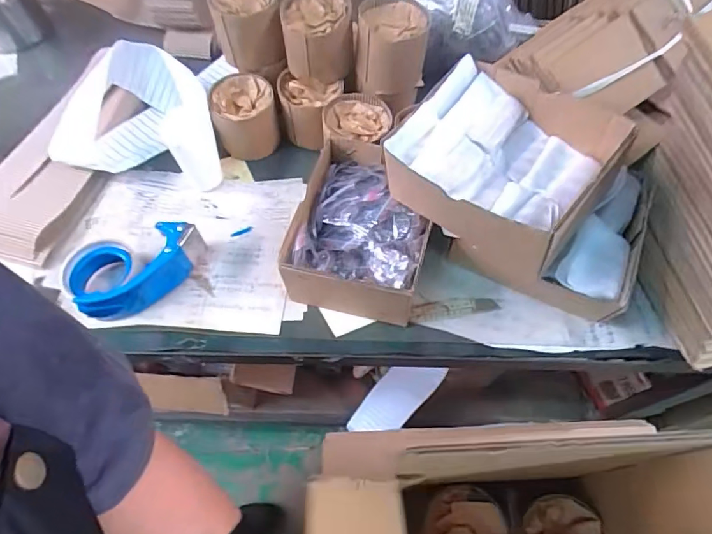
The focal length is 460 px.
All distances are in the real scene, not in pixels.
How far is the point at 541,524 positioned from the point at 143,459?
16.19 inches

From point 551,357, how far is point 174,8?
773 mm

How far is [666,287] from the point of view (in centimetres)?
52.6

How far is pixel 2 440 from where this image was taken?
0.192 metres

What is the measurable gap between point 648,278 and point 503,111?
0.260 metres

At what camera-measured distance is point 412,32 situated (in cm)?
57.5

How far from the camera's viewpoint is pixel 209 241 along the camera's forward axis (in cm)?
62.0

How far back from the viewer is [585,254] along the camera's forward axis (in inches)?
19.13

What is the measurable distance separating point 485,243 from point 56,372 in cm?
38.1

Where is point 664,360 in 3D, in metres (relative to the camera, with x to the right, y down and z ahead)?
(0.358, 0.109, 0.540)

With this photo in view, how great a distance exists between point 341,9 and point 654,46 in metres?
0.371

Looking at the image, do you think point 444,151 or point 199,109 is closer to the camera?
point 444,151

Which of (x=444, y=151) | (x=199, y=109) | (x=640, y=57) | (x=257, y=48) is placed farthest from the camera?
(x=199, y=109)

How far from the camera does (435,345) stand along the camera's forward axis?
0.546 meters

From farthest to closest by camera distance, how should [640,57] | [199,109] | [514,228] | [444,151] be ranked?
[199,109], [640,57], [444,151], [514,228]

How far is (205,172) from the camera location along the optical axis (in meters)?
0.675

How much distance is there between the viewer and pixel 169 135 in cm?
71.5

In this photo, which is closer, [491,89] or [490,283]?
[491,89]

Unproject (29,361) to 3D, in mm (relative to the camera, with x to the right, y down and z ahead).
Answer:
(-180, 52, 257)

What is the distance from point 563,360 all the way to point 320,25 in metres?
0.508

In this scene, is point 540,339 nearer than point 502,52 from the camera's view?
Yes

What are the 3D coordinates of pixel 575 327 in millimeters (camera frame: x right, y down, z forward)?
(259, 71, 548)

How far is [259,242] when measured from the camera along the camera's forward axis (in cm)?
61.7
